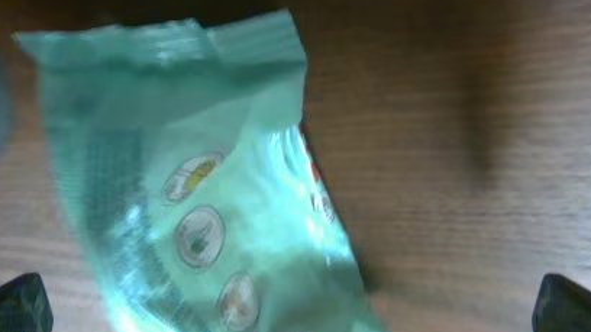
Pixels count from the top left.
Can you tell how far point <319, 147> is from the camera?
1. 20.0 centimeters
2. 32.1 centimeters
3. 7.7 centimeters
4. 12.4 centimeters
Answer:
4. 12.4 centimeters
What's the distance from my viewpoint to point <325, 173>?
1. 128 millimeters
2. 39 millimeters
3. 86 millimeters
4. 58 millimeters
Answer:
1. 128 millimeters
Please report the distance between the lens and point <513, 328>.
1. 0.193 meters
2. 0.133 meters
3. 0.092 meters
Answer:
2. 0.133 meters
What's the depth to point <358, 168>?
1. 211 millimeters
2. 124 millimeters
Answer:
2. 124 millimeters
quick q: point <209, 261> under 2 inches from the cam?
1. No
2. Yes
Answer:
1. No
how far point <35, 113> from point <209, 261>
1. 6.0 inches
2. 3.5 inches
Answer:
2. 3.5 inches
